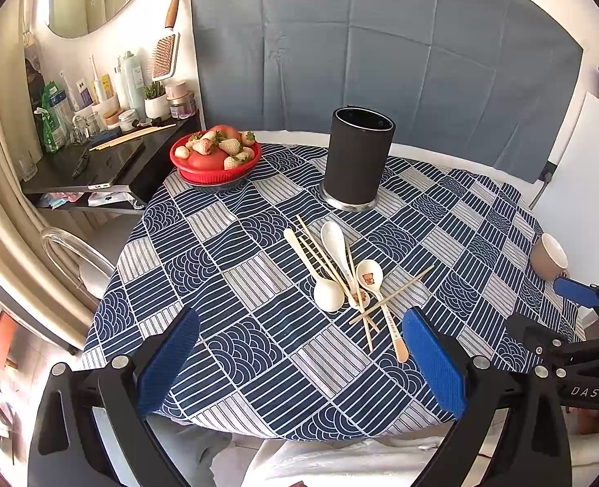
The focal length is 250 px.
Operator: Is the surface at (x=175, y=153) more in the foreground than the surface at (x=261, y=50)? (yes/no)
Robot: Yes
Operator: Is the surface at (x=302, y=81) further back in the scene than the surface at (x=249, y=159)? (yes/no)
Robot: Yes
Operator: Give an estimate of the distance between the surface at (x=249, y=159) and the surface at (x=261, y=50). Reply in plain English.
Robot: Straight line: 31.0cm.
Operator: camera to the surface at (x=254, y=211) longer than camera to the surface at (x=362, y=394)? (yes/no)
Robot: Yes
